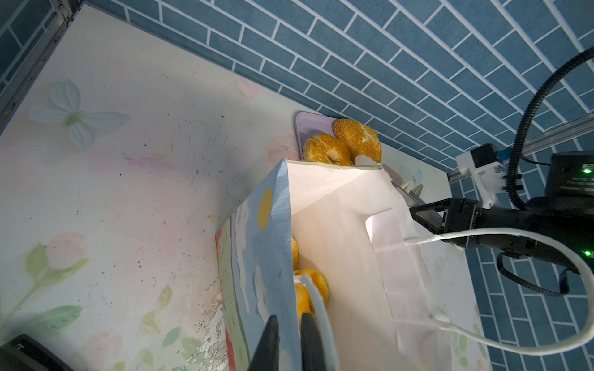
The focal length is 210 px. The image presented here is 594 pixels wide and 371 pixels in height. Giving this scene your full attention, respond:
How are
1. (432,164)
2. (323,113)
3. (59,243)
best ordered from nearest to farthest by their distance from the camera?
1. (59,243)
2. (323,113)
3. (432,164)

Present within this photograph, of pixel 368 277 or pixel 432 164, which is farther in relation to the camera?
pixel 432 164

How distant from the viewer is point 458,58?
1.464 ft

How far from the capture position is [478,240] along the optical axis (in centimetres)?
29.1

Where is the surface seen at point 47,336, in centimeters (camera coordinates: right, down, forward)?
(-28.4, 14.5, 24.3)

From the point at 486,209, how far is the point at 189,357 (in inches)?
18.44

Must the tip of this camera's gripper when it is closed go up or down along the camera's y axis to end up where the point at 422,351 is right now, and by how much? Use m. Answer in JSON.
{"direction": "down", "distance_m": 0.067}

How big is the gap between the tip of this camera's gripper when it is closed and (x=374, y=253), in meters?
0.146

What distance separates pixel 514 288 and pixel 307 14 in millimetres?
907

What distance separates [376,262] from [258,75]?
47.7 centimetres

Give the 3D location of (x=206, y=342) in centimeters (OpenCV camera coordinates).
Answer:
(-12.4, 19.4, 31.1)

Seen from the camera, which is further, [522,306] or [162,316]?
[522,306]

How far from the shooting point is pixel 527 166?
0.668 m

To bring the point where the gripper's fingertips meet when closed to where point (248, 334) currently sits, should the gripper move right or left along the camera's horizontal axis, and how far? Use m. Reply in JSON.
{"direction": "left", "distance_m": 0.038}

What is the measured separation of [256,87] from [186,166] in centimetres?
26.3

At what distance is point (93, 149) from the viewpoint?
0.319 meters

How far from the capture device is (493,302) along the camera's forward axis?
0.674m

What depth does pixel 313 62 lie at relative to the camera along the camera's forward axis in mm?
469

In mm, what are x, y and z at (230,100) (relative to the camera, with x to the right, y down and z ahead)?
(-131, -210, 461)

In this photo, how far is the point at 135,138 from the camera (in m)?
0.349

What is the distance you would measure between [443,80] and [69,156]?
2.429ft

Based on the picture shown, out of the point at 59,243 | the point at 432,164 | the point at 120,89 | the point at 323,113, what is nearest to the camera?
the point at 59,243

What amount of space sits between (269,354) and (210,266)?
303 mm

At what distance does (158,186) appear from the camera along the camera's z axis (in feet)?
1.124

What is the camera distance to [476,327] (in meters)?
0.628

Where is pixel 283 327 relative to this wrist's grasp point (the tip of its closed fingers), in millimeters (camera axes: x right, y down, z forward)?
(-2, 14, 22)

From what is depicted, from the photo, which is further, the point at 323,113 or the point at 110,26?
the point at 323,113
